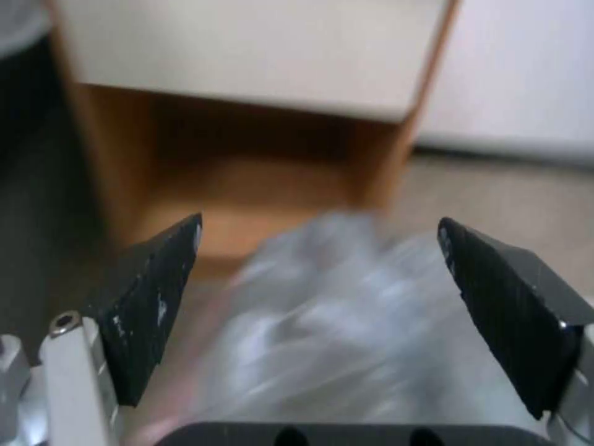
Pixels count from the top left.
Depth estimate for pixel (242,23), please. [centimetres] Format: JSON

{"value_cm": 28.3}

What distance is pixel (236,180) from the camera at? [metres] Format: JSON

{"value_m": 0.556}

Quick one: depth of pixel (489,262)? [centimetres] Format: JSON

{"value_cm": 9.4}

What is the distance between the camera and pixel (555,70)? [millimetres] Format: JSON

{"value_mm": 703}

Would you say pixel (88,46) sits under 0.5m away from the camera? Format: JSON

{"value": true}

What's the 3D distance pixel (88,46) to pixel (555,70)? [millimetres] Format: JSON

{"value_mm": 917}

